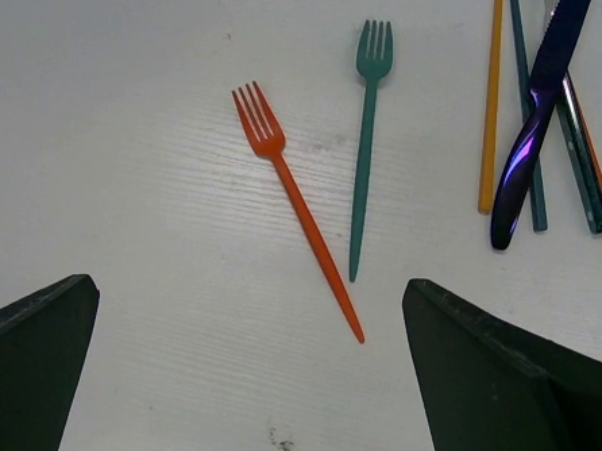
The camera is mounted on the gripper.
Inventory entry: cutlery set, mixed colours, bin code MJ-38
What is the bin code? The bin code is MJ-38.
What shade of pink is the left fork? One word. Orange
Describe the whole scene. An orange fork and a teal fork lie near the middle of a whitish surface. At the upper right, a glossy dark knife rests across several thin items in yellow and teal. Two dark gripper fingers reach in from the lower corners.
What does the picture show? Two forks, one orange and one teal, lie on a pale surface with a shiny dark knife and other slender items to the right.
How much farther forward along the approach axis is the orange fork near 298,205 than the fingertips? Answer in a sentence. Ignoring sideways offset, the orange fork near 298,205 is ahead of the fingertips along the approach axis by 13.9 centimeters.
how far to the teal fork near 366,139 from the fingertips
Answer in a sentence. The teal fork near 366,139 lies roughly 21.3 centimeters from the fingertips.
